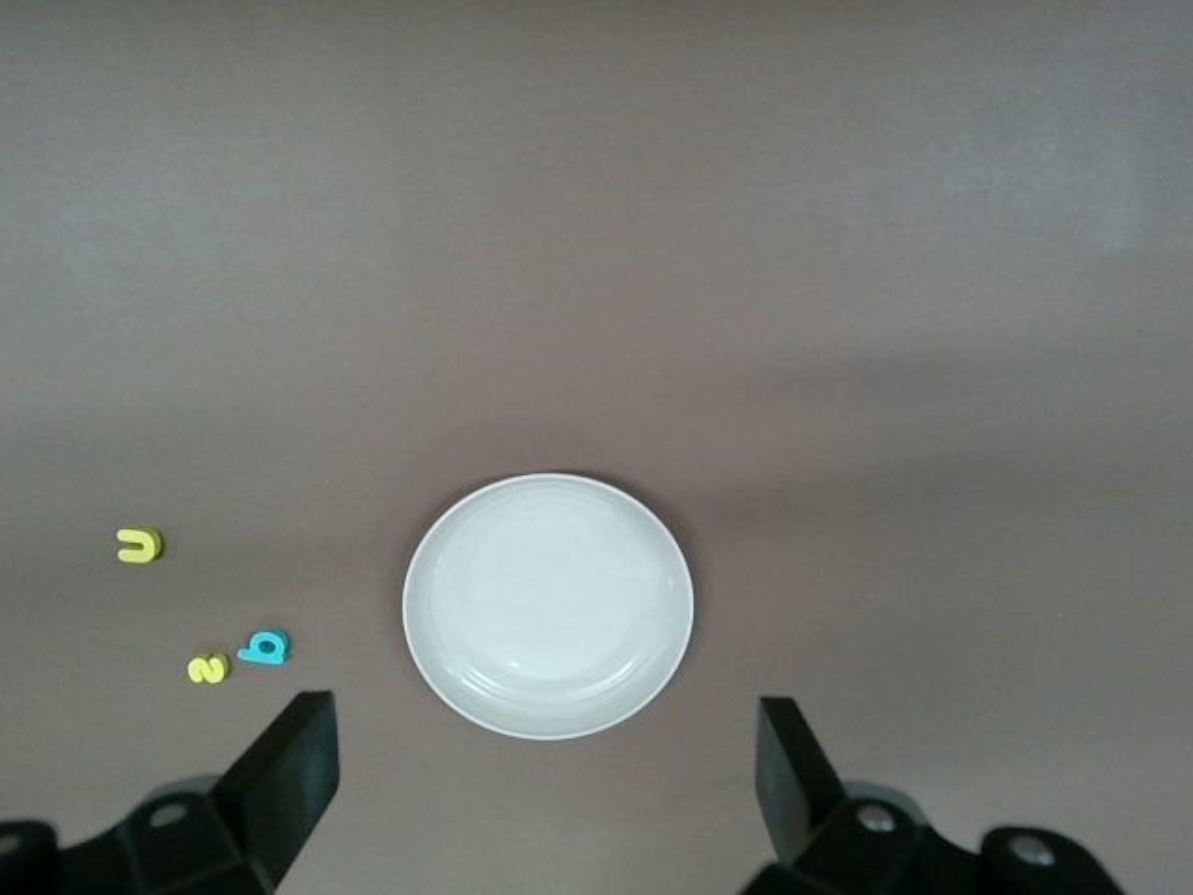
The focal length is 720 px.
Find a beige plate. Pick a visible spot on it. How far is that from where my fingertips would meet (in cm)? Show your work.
Where the fingertips would meet: at (553, 713), depth ≈ 16.4 cm
Beige plate: at (548, 605), depth ≈ 51.4 cm
Forward = object depth - fingertip depth = 51.4 - 16.4 = 35.0 cm
Right of the fingertips ≈ -2.6 cm
Down from the fingertips ≈ 5.0 cm
Total distance = √(forward² + right² + down²) = √(35.0² + (-2.6)² + 5.0²) = 35.5 cm
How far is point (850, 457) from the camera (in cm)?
50.1
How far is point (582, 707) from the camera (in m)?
0.526
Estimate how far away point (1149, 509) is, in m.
0.521
